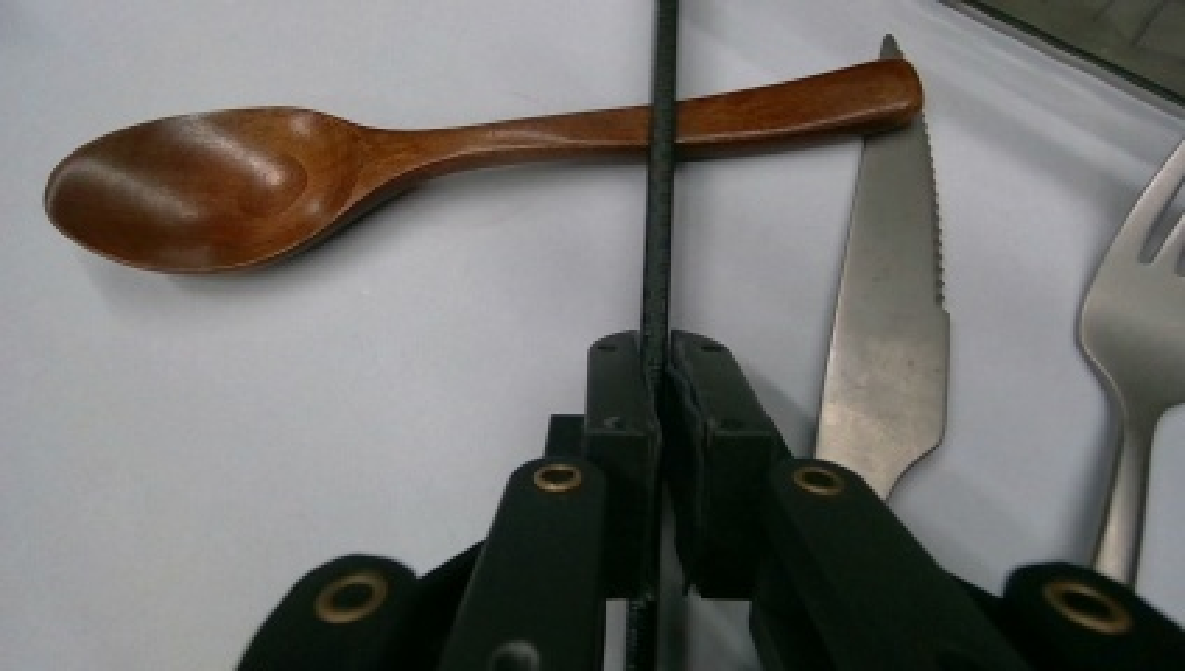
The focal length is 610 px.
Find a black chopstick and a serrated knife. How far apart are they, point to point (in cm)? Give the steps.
Black chopstick: at (658, 169), depth: about 12.2 cm
Serrated knife: at (895, 280), depth: about 11.5 cm
Gap in the image plane: about 5.0 cm
Depth gap = 12.2 - 11.5 = 0.7 cm
Total distance = sqrt(gap in the image plane^2 + depth gap^2) = sqrt(5.0^2 + 0.7^2) = 5.0 cm
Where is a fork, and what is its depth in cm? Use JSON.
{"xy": [1138, 336], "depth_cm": 10.5}
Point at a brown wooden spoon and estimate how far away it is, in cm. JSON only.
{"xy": [280, 169], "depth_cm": 13.1}
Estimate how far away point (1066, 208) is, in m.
0.118
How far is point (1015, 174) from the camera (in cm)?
12.2
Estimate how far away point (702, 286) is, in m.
0.120
